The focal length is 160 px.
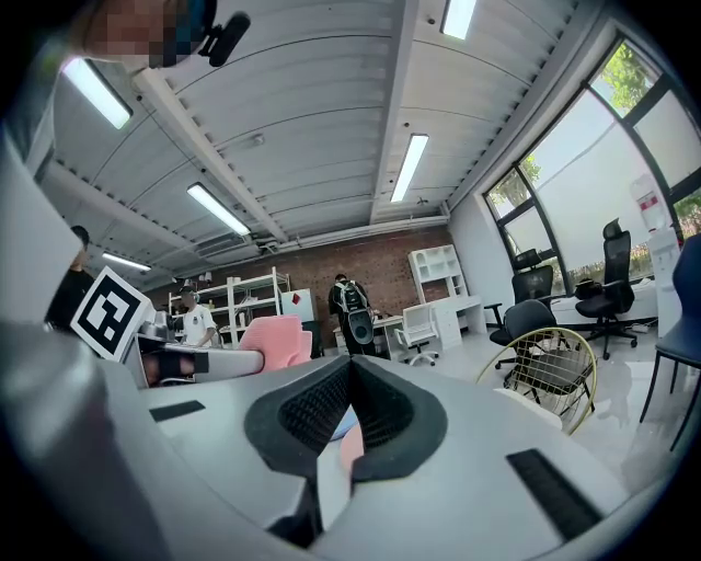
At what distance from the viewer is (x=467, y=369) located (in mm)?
1546

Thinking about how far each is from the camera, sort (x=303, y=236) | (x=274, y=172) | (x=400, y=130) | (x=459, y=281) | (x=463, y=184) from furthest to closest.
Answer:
(x=303, y=236)
(x=459, y=281)
(x=463, y=184)
(x=274, y=172)
(x=400, y=130)

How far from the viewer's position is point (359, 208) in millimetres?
3010

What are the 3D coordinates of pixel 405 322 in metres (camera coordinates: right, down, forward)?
(0.710, 0.649, 2.162)

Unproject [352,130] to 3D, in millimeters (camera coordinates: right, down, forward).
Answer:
(-18, -1580, 1482)

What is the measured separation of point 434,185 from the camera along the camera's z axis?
2647 millimetres

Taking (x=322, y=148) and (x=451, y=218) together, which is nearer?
(x=322, y=148)

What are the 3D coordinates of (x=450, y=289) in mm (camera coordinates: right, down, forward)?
(1953, 297, 3064)

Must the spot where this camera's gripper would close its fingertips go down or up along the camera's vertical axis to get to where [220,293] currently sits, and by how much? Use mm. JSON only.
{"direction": "down", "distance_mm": 335}

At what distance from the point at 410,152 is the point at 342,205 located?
135.9 centimetres

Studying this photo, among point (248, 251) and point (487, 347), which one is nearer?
point (487, 347)

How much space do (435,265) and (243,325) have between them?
3753mm

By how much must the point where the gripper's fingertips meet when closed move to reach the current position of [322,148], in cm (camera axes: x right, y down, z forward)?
(-35.8, -153.4, 154.3)

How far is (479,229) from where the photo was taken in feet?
8.58

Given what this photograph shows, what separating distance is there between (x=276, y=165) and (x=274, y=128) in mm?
513

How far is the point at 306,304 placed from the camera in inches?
102.27

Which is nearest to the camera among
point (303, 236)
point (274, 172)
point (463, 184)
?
point (274, 172)

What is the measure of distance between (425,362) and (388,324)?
31.74 inches

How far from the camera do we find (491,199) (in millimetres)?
2412

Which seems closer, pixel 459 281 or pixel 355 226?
pixel 459 281

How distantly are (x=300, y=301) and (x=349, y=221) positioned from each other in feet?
6.36

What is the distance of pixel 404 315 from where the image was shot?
212.8cm

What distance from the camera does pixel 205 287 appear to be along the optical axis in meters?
2.83

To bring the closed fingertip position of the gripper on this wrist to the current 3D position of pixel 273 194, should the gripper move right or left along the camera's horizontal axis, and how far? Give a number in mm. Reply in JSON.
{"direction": "left", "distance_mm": 1196}

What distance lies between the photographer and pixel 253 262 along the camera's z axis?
339.5 cm

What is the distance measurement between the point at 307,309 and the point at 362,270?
1.36 metres

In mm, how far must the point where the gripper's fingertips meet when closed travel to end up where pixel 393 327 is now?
2788
